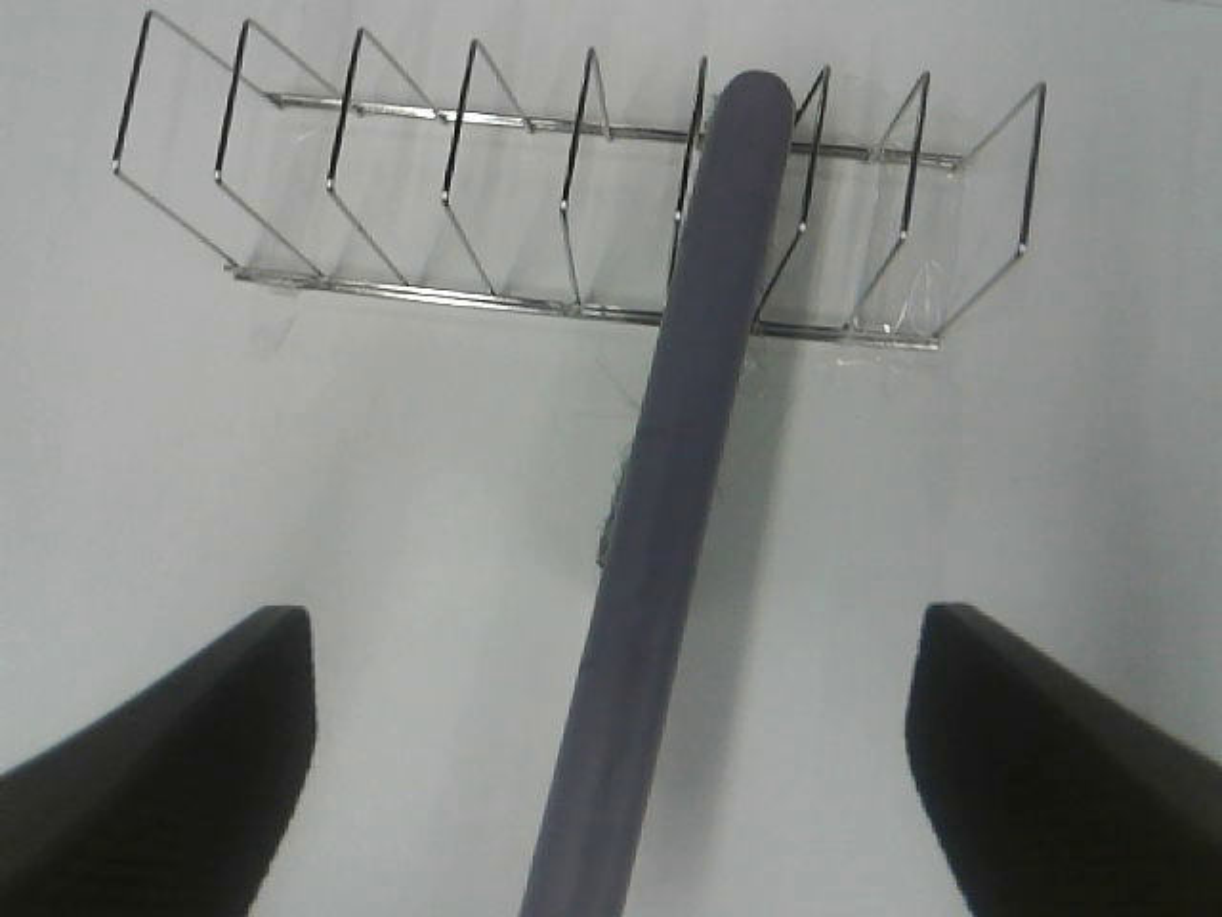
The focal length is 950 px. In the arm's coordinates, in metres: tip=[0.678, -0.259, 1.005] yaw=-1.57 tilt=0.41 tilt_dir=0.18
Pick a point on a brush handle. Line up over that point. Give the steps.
Brush handle: at (676, 478)
Going straight down, the gripper lands at: (640, 553)
Gap right in the image ≈ 0.010 m
Gap up in the image ≈ 0.021 m
Image right, in the arm's axes = (cos(yaw), sin(yaw)) = (cos(-1.57), sin(-1.57)) = (0.001, -1.000)
Image up, in the arm's axes = (-sin(yaw), cos(yaw)) = (1.000, 0.001)
Move = gap right × image right + gap up × image up = 0.010 × (0.001, -1.000) + 0.021 × (1.000, 0.001) = (0.021, -0.010) m
Target = tip + move = (0.678, -0.259) + (0.021, -0.010) = (0.699, -0.269) m
Length of the move = √(0.021² + (-0.010)²) = 0.023 m
Lined up already (within 0.02 m)? 0.023 ≥ 0.02, so no
